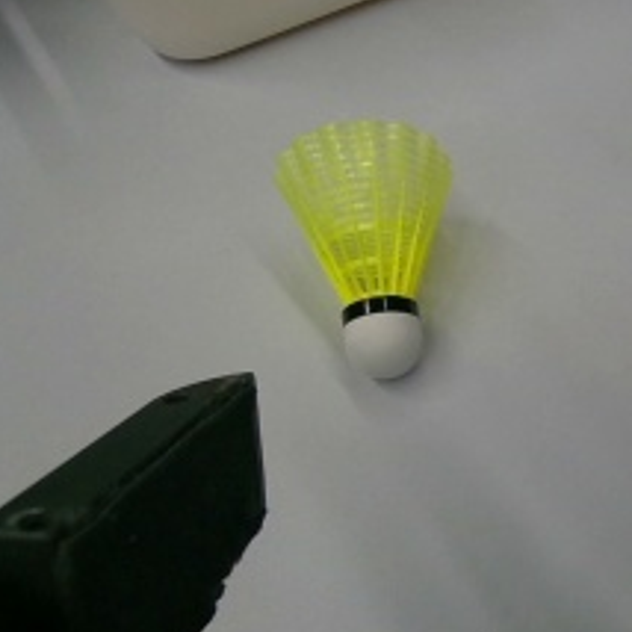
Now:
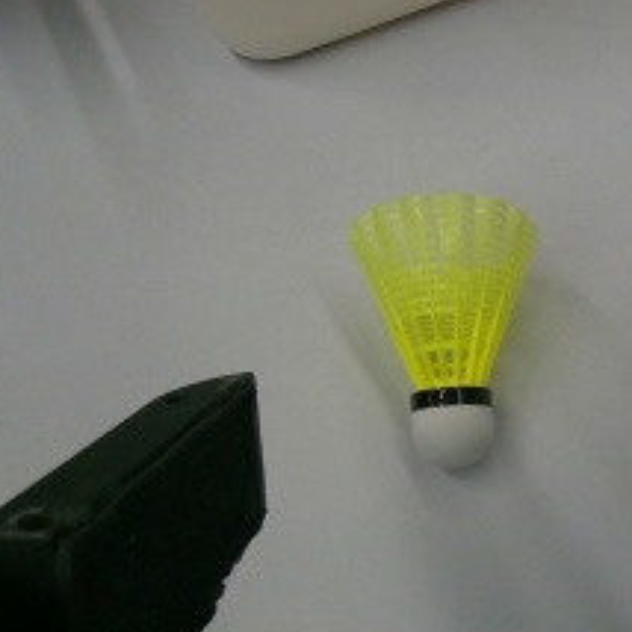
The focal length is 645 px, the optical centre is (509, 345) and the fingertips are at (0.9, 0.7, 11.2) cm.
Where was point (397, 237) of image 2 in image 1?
[316, 165]
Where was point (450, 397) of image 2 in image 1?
[376, 305]
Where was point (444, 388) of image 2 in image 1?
[370, 298]
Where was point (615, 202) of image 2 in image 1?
[528, 152]
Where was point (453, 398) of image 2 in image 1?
[379, 307]
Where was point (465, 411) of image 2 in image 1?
[392, 318]
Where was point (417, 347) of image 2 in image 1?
[343, 265]
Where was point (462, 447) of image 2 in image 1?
[391, 354]
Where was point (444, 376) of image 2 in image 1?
[370, 289]
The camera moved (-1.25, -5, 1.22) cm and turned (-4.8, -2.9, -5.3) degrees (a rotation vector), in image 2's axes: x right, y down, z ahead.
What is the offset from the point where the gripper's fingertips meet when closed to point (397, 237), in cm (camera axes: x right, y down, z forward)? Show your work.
Match in image 1: (316, 165)
Lens distortion: small
Without the rotation = (316, 165) rotated by (4.8, 2.9, 5.3) degrees = (366, 92)
Disparity in y = 92 - 237 = -145 px
Pixels from centre = 92 - 345 = -253 px
Depth = (focal length · move down - pixels from centre · move ahead) / disparity = (645 · (-5) - (-253) · 1.22) / (-145) = (-3225 - (-308.66)) / (-145) = -2916.34 / (-145) = 20.1 cm
Right of the camera = (x - centre x) · depth / focal length = (397 - 509) · 20.1 / 645 = -3.5 cm
Down from the camera = (y - centre y) · depth / focal length = (237 - 345) · 20.1 / 645 = -3.4 cm
From the fingertips = (right, down, depth) - fingertips = (-3.5, -3.4, 20.1) - (0.9, 0.7, 11.2) = (-4.4, -4.1, 8.9) cm
If I closed now, would that point be between the fingertips? no
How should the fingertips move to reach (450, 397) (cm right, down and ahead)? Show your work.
Match in image 1: (376, 305)
Lens distortion: small
Without the rotation = (376, 305) rotated by (4.8, 2.9, 5.3) degrees = (415, 240)
Disparity in y = 240 - 397 = -157 px
Pixels from centre = 240 - 345 = -105 px
Depth = (focal length · move down - pixels from centre · move ahead) / disparity = (645 · (-5) - (-105) · 1.22) / (-157) = (-3225 - (-128.1)) / (-157) = -3096.9 / (-157) = 19.7 cm
Right of the camera = (x - centre x) · depth / focal length = (450 - 509) · 19.7 / 645 = -1.8 cm
Down from the camera = (y - centre y) · depth / focal length = (397 - 345) · 19.7 / 645 = 1.6 cm
From the fingertips = (right, down, depth) - fingertips = (-1.8, 1.6, 19.7) - (0.9, 0.7, 11.2) = (-2.7, 0.9, 8.5) cm
If I closed now, would that point be between the fingertips? no
